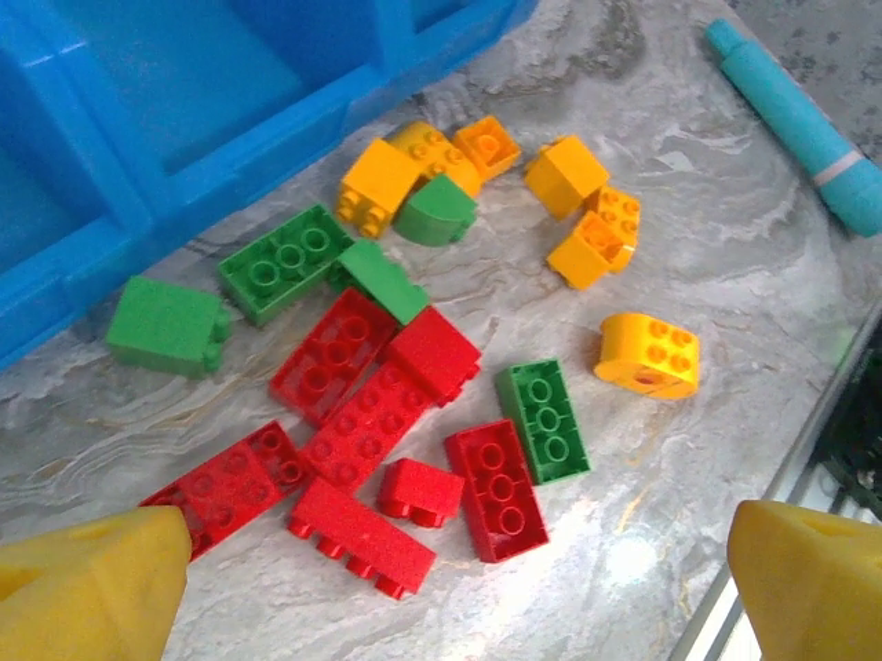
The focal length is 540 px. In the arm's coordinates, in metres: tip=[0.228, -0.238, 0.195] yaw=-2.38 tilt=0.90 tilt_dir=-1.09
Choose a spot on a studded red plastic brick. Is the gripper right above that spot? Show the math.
Studded red plastic brick: at (381, 550)
Spot straight below the gripper: (333, 548)
Error right in the picture ≈ 0.019 m
Error up in the picture ≈ 0.000 m
Picture right, in the arm's axes = (cos(yaw), sin(yaw)) = (cos(-2.38), sin(-2.38)) = (-0.724, -0.690)
Picture up, in the arm's axes = (-sin(yaw), cos(yaw)) = (0.690, -0.724)
Move = error right * picture right + error up * picture up = 0.019 * (-0.724, -0.690) + 0.000 * (0.690, -0.724) = (-0.014, -0.013) m
Goal = tip + move = (0.228, -0.238) + (-0.014, -0.013) = (0.214, -0.251) m
Length of the move = sqrt((-0.014)^2 + (-0.013)^2) = 0.019 m
Lined up (within 0.02 m)? 0.019 < 0.02, so yes
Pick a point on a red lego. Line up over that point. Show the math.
Red lego: at (418, 492)
Spot straight below the gripper: (333, 548)
Error right in the picture ≈ 0.034 m
Error up in the picture ≈ 0.024 m
Picture right, in the arm's axes = (cos(yaw), sin(yaw)) = (cos(-2.38), sin(-2.38)) = (-0.724, -0.690)
Picture up, in the arm's axes = (-sin(yaw), cos(yaw)) = (0.690, -0.724)
Move = error right * picture right + error up * picture up = 0.034 * (-0.724, -0.690) + 0.024 * (0.690, -0.724) = (-0.008, -0.041) m
Goal = tip + move = (0.228, -0.238) + (-0.008, -0.041) = (0.220, -0.279) m
Length of the move = sqrt((-0.008)^2 + (-0.041)^2) = 0.042 m
Lined up to begin with (within 0.02 m)? 0.042 >= 0.02, so no
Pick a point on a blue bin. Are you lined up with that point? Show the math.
Blue bin: at (212, 97)
Spot straight below the gripper: (333, 548)
Error right in the picture ≈ -0.089 m
Error up in the picture ≈ 0.238 m
Picture right, in the arm's axes = (cos(yaw), sin(yaw)) = (cos(-2.38), sin(-2.38)) = (-0.724, -0.690)
Picture up, in the arm's axes = (-sin(yaw), cos(yaw)) = (0.690, -0.724)
Move = error right * picture right + error up * picture up = -0.089 * (-0.724, -0.690) + 0.238 * (0.690, -0.724) = (0.229, -0.111) m
Goal = tip + move = (0.228, -0.238) + (0.229, -0.111) = (0.457, -0.349) m
Length of the move = sqrt(0.229^2 + (-0.111)^2) = 0.254 m
Lined up (within 0.02 m)? 0.254 >= 0.02, so no
